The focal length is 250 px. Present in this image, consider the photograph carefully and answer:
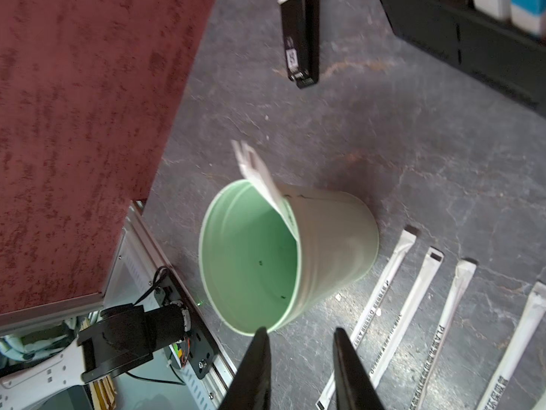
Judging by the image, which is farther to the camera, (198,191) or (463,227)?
(198,191)

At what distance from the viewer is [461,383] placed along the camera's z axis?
22.0cm

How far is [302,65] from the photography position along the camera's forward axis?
307 millimetres

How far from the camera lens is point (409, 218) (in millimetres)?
252

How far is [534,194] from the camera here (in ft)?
0.616

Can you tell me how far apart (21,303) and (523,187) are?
3.004 feet

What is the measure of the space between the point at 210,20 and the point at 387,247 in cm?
48.6

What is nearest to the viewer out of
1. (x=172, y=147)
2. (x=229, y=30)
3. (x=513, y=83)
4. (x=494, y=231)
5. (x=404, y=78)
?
(x=513, y=83)

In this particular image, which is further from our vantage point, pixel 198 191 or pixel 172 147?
pixel 172 147

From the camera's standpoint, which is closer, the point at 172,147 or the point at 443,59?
the point at 443,59

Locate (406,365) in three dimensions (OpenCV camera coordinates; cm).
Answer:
(14.1, 15.7, 25.2)

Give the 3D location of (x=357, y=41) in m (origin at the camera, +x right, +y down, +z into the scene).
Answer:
(0.103, -0.185, 0.294)

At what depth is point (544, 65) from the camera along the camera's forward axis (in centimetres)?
13.7

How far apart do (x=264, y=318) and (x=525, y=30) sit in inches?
10.08

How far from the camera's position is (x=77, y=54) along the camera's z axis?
1.499 feet

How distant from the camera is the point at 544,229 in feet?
0.602

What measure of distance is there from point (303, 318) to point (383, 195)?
0.184 m

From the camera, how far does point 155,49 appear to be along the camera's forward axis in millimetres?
519

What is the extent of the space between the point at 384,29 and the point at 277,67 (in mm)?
157

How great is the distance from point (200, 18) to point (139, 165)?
0.330 meters

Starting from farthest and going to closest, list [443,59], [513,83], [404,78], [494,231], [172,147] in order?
1. [172,147]
2. [404,78]
3. [443,59]
4. [494,231]
5. [513,83]

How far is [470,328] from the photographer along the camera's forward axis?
0.216 m

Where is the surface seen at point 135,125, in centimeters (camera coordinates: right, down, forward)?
(-28.6, -15.8, 57.4)
